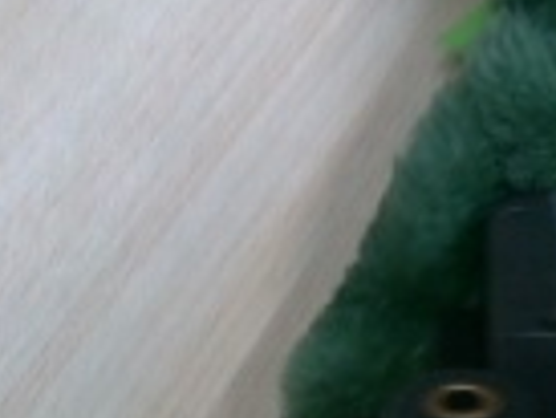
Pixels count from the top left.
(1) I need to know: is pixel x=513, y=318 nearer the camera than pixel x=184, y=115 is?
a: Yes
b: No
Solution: a
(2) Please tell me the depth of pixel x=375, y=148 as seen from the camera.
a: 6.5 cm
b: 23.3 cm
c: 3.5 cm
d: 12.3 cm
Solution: d
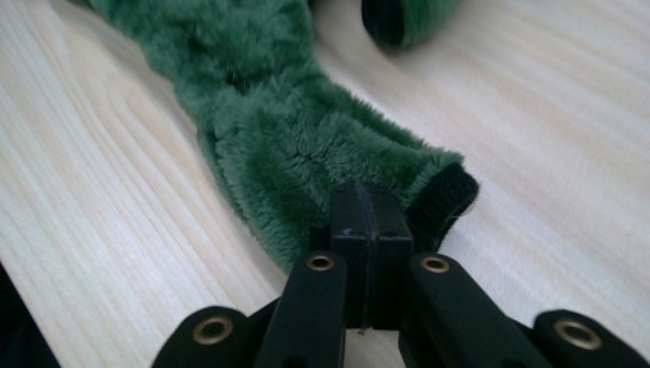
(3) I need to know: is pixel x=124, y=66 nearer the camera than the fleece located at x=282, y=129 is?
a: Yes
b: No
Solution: b
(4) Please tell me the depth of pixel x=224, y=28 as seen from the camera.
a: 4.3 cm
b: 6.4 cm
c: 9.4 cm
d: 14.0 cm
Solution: d
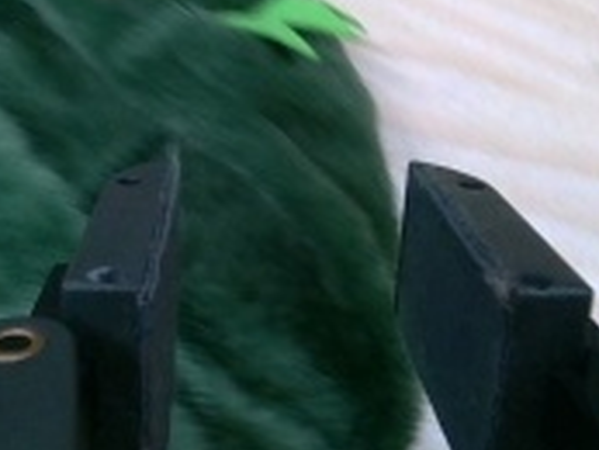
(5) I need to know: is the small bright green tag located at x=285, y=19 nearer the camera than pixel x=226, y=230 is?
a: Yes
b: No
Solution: b
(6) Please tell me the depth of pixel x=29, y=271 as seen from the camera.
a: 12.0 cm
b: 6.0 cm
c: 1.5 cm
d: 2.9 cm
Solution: a
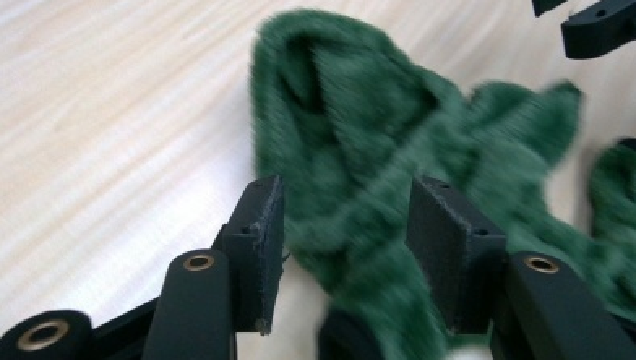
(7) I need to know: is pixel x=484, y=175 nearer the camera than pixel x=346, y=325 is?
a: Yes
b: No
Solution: b
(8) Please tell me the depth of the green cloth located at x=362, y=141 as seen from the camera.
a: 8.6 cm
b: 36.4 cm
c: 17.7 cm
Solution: c
